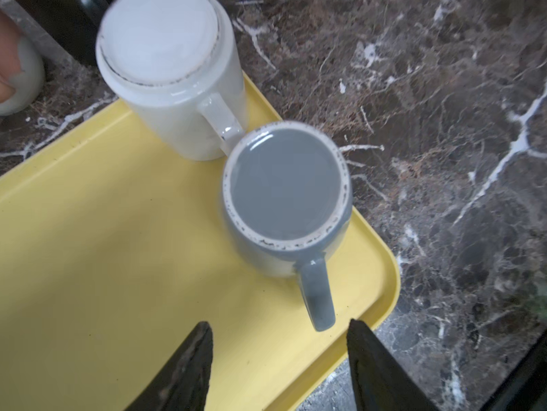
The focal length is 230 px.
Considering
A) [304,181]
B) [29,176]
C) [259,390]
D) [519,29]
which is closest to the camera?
[304,181]

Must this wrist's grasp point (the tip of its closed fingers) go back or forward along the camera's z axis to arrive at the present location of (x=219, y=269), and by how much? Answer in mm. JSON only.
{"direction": "forward", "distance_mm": 93}

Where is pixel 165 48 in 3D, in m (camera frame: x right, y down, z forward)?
(-0.061, -0.084, 0.133)

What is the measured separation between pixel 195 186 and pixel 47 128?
0.153 m

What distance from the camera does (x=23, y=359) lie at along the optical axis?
0.177 m

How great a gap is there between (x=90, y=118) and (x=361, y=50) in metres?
0.260

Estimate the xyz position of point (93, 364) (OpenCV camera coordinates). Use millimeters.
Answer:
(-136, 112, 175)

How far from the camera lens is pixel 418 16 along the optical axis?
0.237 metres

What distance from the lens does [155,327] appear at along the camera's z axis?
17.9 cm

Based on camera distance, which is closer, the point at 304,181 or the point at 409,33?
the point at 304,181

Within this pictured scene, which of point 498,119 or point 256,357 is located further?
point 498,119

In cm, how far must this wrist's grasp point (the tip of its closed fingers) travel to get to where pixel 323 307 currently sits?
3.5

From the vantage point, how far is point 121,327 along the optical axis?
0.591 ft

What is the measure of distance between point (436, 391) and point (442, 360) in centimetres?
2.2

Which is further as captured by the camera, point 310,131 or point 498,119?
point 498,119

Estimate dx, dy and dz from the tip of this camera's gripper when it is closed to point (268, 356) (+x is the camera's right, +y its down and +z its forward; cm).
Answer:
(-0.5, 5.5, 7.9)

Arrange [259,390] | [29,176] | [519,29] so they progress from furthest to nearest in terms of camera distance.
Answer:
1. [519,29]
2. [29,176]
3. [259,390]

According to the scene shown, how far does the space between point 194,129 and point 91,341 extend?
6.69 inches

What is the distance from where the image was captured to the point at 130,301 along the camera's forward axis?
0.184 metres

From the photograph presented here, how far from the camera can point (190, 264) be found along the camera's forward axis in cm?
18.9

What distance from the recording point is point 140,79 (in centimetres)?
13.0

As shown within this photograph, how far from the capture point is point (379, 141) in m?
0.210

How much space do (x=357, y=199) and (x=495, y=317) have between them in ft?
0.454

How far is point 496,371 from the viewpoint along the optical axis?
171 millimetres

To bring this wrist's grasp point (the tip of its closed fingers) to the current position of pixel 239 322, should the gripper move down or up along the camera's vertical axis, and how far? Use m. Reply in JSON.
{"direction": "down", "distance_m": 0.033}

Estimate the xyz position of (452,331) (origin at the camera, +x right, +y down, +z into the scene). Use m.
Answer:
(0.142, 0.093, 0.177)

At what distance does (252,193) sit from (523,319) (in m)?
0.242
